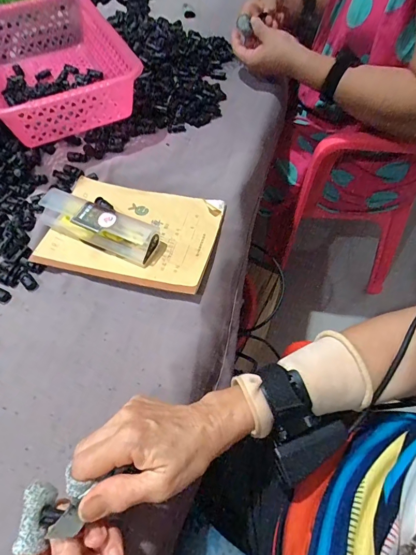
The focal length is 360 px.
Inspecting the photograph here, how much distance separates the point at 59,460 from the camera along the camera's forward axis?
318 mm

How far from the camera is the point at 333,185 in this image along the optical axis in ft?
2.288

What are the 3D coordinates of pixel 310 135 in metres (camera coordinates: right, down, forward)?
(0.202, -0.279, 0.700)

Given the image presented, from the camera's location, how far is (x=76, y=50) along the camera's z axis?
24.98 inches

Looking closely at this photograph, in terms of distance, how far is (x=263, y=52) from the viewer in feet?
1.918

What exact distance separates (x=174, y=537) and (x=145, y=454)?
0.717 ft

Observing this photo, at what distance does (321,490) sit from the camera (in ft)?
1.007

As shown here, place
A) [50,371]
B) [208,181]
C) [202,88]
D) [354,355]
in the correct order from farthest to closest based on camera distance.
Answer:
[202,88]
[208,181]
[50,371]
[354,355]

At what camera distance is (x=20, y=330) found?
388 millimetres

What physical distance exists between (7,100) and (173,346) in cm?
47.7

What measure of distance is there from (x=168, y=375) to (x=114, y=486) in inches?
4.73

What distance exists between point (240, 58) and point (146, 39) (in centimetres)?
16.3

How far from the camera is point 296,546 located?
28.5 centimetres

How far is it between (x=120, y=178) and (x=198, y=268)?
0.191 m

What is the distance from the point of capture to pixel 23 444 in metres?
0.324

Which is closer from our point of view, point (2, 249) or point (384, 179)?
point (2, 249)

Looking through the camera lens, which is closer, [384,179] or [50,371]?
[50,371]

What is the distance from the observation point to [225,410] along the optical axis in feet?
0.980

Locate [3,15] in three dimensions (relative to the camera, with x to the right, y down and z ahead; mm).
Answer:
(-335, -428, 582)

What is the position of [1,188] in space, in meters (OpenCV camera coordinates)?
(-0.288, -0.124, 0.495)

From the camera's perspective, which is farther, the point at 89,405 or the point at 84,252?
the point at 84,252

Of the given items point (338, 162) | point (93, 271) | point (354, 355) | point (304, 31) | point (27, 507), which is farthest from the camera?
point (304, 31)

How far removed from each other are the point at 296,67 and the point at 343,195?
0.256m
